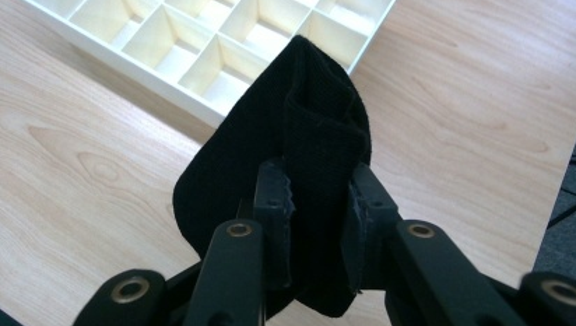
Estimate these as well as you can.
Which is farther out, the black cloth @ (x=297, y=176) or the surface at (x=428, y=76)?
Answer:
surface at (x=428, y=76)
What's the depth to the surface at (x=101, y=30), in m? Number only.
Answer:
0.284
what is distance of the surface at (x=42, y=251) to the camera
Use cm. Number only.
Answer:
25.1
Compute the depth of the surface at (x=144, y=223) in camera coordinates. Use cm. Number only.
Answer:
25.9
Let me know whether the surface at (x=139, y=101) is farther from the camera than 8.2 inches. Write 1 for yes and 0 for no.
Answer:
1
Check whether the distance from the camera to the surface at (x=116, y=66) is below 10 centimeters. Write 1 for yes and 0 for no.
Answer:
0
